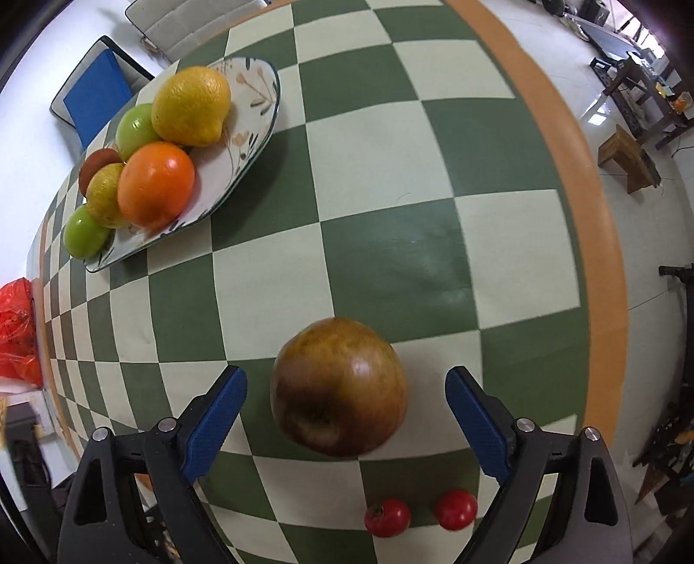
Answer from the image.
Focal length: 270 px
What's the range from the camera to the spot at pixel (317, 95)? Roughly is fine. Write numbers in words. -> sixteen centimetres
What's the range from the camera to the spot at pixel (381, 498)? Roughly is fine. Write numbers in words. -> fifteen centimetres
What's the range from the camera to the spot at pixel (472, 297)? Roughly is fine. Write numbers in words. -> fourteen centimetres
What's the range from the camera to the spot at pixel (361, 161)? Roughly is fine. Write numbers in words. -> fifteen centimetres
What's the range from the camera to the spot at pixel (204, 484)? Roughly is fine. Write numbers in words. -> eighteen centimetres
